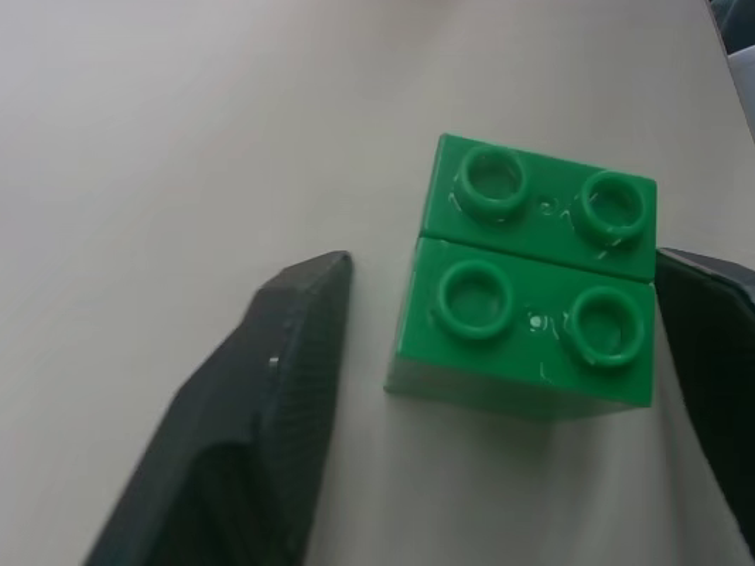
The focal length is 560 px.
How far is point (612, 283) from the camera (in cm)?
7.9
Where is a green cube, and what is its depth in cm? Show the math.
Position in the image: (532, 300)
Opposite edges: (403, 312), (652, 365)
Size in pixels = √((652 − 403)² + (365 − 312)²) = 255 px
True size ≈ 3.4 cm
Depth = focal length × true size / size in pixels = 560 × 3.4 / 255 = 7.5 cm
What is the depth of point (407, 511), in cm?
8.8
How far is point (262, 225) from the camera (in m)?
0.104
